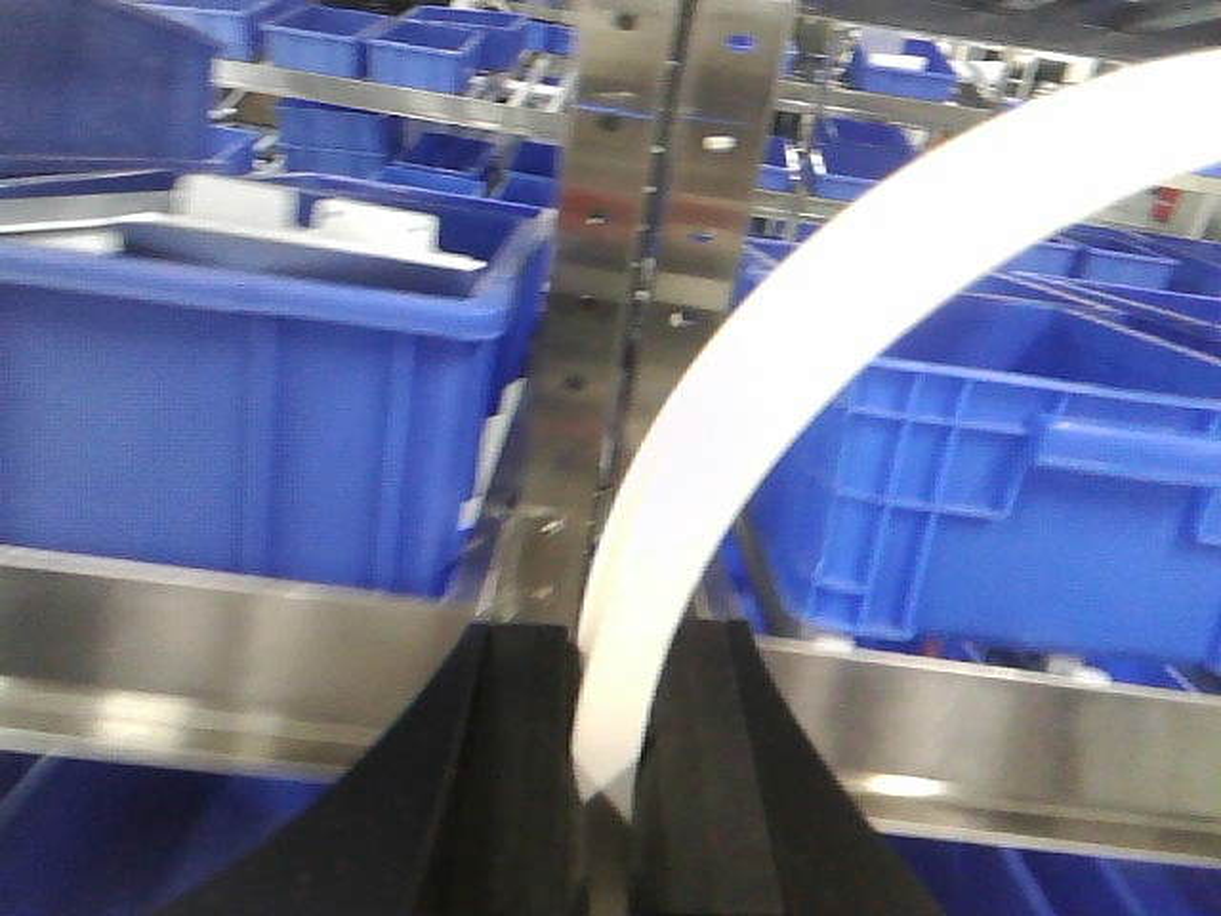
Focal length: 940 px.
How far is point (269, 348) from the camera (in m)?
0.435
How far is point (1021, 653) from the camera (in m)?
0.538
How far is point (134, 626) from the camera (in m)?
0.462
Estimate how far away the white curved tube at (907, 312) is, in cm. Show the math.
Real size ≈ 8.0 cm
Opposite edges: (586, 669), (1126, 69)
Size in the image = √((1126 - 586)² + (669 - 69)²) = 807 px
Depth = focal length · real size / size in the image = 940 · 8.0 / 807 = 9.3 cm
